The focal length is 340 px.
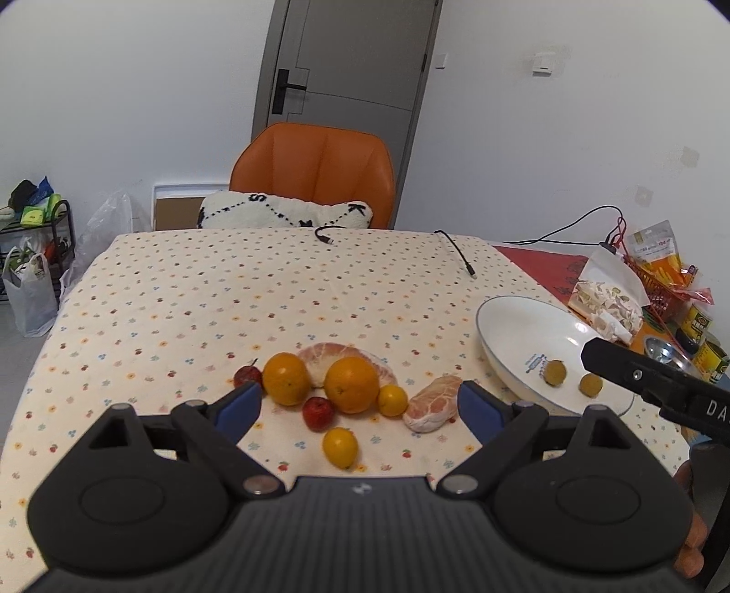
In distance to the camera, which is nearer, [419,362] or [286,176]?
[419,362]

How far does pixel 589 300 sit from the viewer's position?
47.7 centimetres

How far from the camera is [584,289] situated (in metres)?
0.482

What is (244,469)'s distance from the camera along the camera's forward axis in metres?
0.064

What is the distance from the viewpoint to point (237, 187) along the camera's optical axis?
0.877m

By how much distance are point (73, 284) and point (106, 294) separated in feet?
4.289

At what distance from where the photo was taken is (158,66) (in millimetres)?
1079

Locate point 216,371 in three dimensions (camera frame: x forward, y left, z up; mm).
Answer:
(262, 122, -56)

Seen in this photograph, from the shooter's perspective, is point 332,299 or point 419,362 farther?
point 332,299

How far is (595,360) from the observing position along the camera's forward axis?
14.9cm

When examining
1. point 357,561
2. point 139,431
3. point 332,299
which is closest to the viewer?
point 357,561

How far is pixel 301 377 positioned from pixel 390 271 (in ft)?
0.917

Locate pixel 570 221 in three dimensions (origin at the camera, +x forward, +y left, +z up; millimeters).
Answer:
(944, -691, 274)

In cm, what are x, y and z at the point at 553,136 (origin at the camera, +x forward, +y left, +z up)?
(94.2, -67.2, 59.1)

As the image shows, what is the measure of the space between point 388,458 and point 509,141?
1313mm

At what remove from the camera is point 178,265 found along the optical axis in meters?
0.394

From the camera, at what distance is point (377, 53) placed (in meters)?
1.416

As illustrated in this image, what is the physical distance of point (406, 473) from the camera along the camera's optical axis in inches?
8.48

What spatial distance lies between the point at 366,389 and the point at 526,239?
1.114 meters

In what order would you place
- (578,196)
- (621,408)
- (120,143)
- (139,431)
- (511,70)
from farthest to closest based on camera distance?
(120,143), (511,70), (578,196), (621,408), (139,431)

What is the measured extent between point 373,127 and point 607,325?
1.621 m

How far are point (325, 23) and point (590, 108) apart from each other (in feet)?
4.191

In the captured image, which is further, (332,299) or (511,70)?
(511,70)
